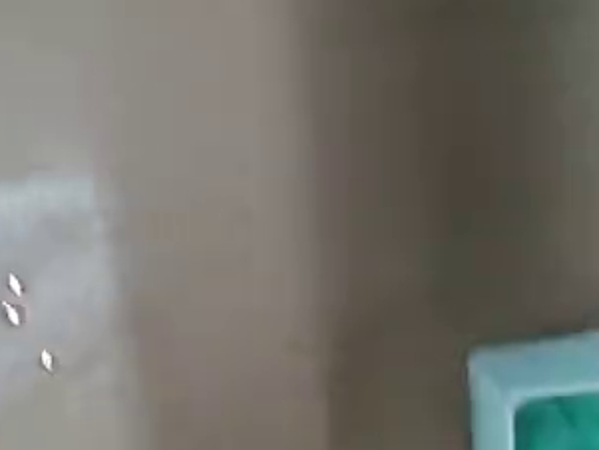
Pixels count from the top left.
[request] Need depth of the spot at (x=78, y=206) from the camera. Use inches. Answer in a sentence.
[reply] That's 21 inches.
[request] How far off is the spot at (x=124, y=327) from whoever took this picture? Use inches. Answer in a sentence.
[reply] It's roughly 22 inches from the lens.
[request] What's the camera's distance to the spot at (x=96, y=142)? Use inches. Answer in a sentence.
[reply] It's roughly 21 inches from the lens.
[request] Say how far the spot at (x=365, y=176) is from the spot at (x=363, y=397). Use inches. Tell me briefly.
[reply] Close to 7 inches.
